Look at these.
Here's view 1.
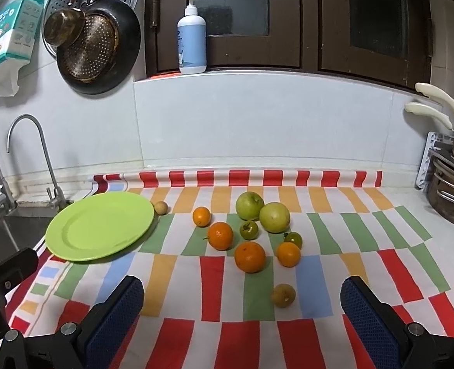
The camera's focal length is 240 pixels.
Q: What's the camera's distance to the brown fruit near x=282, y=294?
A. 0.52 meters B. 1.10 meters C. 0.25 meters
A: C
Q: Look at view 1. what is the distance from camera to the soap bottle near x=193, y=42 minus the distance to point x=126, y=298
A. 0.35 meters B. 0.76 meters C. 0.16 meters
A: A
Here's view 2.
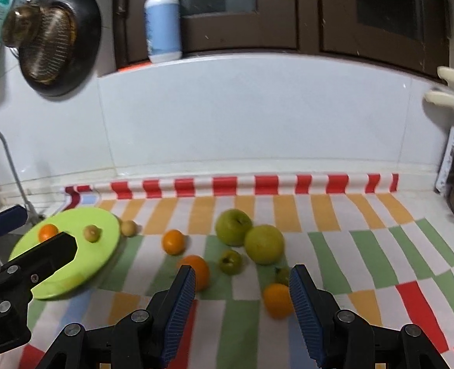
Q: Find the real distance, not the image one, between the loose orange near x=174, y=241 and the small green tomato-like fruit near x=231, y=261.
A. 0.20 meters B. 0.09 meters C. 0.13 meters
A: B
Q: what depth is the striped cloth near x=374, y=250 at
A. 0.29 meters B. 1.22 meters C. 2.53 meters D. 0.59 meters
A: A
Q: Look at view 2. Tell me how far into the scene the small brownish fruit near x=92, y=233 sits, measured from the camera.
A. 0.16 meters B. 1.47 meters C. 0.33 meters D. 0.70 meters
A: C
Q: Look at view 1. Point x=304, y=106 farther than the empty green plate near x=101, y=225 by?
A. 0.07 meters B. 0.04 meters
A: A
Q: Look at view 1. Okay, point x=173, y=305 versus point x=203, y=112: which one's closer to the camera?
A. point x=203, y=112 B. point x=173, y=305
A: B
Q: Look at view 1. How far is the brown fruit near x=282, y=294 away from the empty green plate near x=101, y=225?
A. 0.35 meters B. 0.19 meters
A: A
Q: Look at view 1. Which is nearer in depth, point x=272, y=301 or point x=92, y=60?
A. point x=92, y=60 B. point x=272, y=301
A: B
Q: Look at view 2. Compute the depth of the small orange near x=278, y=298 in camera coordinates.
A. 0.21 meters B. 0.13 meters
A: A
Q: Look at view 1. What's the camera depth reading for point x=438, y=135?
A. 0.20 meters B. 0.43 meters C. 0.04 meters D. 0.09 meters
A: B
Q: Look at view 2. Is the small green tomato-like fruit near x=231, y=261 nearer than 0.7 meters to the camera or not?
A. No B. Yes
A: B
